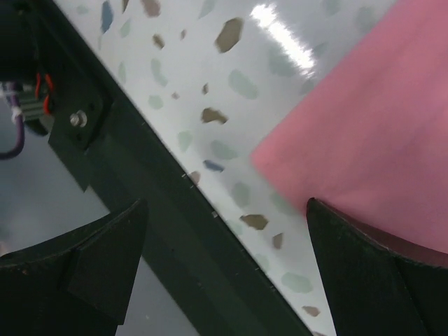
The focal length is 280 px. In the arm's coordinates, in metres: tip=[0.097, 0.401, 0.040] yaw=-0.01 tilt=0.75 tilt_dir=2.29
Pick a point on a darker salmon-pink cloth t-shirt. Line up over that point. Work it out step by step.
Darker salmon-pink cloth t-shirt: pixel (361, 147)
Where the gripper would land: (254, 186)
Gap right in the image ≈ 0.059 m
Gap up in the image ≈ 0.034 m
Image right, in the arm's axes = (cos(yaw), sin(yaw)) = (cos(-0.01), sin(-0.01)) = (1.000, -0.010)
Image up, in the arm's axes = (-sin(yaw), cos(yaw)) = (0.010, 1.000)
Move = gap right · image right + gap up · image up = 0.059 · (1.000, -0.010) + 0.034 · (0.010, 1.000) = (0.059, 0.033) m
Target = tip + move = (0.097, 0.401) + (0.059, 0.033) = (0.156, 0.434) m
Length of the move = √(0.059² + 0.033²) = 0.068 m
Already lined up (within 0.02 m)? 0.068 ≥ 0.02, so no
